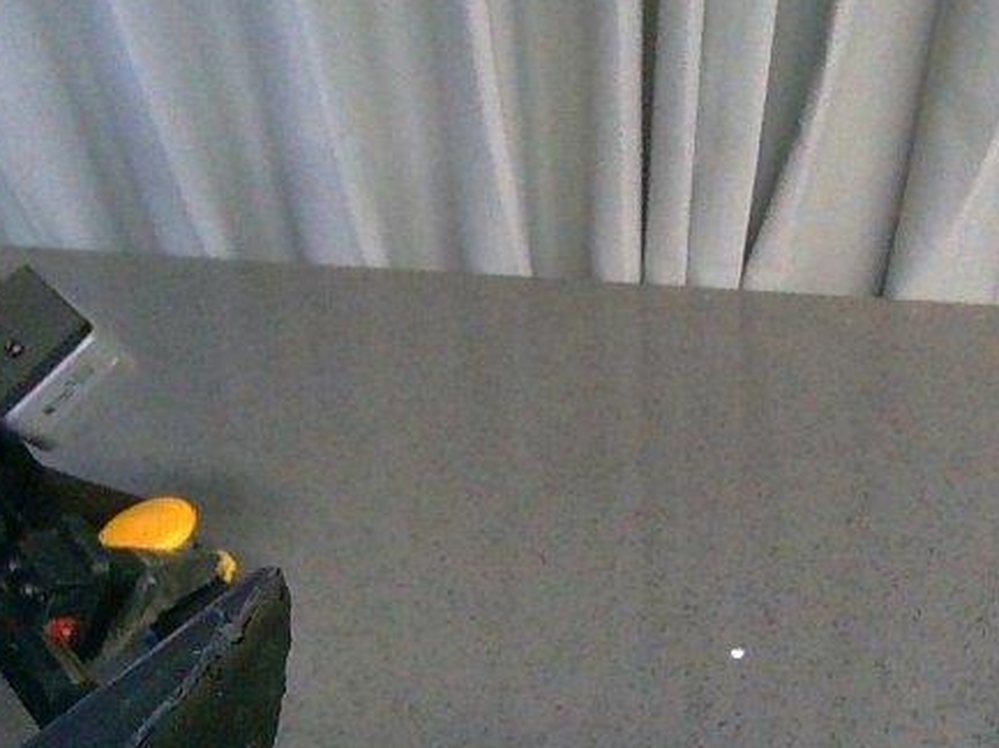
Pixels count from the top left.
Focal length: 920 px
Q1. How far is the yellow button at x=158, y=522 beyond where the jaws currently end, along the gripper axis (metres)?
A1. ~0.211 m

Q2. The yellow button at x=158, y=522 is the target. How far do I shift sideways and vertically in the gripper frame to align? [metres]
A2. 0.182 m left / 0.156 m down

